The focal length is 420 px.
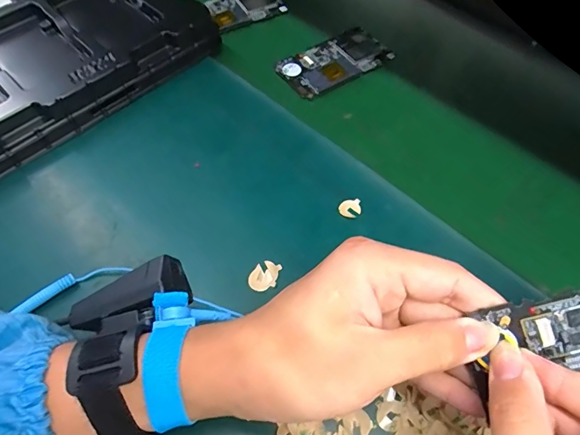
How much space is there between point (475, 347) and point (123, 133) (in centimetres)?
34.8

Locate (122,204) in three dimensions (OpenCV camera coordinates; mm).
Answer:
(-142, -11, 356)

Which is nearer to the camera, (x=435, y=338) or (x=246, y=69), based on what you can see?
(x=435, y=338)

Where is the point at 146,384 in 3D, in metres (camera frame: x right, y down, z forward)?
(-0.070, 0.081, 0.204)

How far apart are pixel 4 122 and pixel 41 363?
0.242 m

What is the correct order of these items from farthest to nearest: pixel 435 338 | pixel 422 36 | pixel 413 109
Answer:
pixel 422 36, pixel 413 109, pixel 435 338

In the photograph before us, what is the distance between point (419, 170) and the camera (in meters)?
0.374

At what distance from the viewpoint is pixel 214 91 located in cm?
41.8

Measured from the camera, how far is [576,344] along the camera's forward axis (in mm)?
198

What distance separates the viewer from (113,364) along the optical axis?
0.678 feet

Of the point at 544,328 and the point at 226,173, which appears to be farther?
the point at 226,173

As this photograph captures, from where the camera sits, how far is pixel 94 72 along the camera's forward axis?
0.389 meters

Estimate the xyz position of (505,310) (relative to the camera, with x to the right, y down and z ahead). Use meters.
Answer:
(0.104, 0.045, 0.202)

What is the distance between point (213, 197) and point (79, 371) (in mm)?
186

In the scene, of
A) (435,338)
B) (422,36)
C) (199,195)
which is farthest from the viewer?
(422,36)

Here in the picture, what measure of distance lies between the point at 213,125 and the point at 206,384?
262mm

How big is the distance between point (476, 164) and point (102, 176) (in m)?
0.338

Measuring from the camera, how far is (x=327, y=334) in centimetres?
18.6

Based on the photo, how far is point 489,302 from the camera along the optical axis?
20.3 centimetres

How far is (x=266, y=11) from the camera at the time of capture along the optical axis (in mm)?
505

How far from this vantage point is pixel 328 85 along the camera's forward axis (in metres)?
0.437

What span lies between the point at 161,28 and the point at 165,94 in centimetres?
6.5
